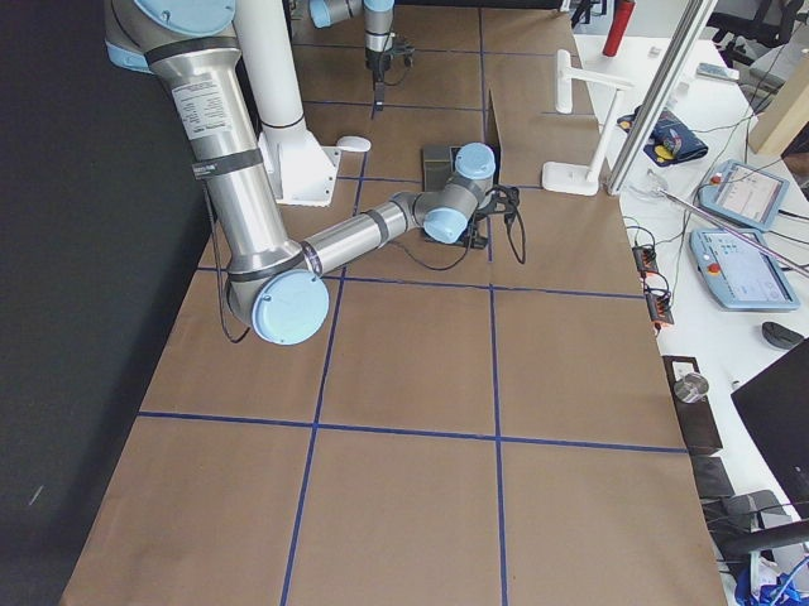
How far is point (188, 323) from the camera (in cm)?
117.2
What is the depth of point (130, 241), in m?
1.108
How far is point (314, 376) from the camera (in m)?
1.090
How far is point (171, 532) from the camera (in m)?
0.907
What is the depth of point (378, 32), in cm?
124.5
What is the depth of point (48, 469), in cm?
90.8
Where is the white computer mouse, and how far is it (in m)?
(350, 143), 1.553 m
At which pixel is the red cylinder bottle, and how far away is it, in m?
(621, 20), 2.012 m
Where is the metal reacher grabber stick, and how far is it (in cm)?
(654, 184), 162.2 cm
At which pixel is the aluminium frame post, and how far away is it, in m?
(692, 20), 1.023 m
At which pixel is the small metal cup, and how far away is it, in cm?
(692, 386), 108.6 cm
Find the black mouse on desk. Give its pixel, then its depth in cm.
(780, 336), 124.9 cm
